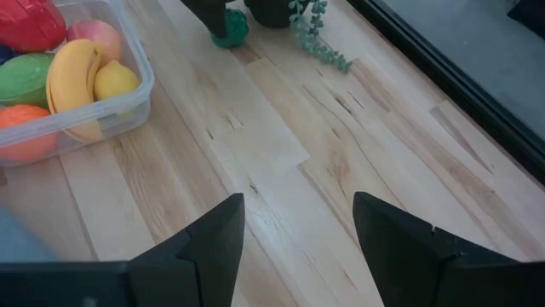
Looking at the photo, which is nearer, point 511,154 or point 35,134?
point 35,134

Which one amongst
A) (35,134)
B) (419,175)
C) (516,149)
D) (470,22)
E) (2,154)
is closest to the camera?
(35,134)

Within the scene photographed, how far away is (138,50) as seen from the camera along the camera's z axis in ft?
0.83

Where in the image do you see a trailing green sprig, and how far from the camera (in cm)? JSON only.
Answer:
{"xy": [313, 46], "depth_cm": 37.1}

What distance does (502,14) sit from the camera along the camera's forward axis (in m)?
2.08

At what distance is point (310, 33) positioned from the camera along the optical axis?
1.253 ft

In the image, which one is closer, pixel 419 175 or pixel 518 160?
pixel 419 175

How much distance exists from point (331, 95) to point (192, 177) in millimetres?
197

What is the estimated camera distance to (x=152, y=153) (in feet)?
0.92

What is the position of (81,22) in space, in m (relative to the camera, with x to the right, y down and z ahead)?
(-0.203, -0.140, 0.289)

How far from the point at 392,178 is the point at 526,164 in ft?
0.59

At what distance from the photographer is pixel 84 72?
0.818 feet

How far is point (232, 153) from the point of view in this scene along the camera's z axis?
0.29m

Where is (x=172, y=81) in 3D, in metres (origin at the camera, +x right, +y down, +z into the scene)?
(-0.119, -0.087, 0.325)

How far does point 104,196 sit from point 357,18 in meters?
0.42

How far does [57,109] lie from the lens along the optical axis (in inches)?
9.58

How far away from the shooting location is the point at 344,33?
1.335 feet

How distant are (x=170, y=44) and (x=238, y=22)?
9.1 centimetres
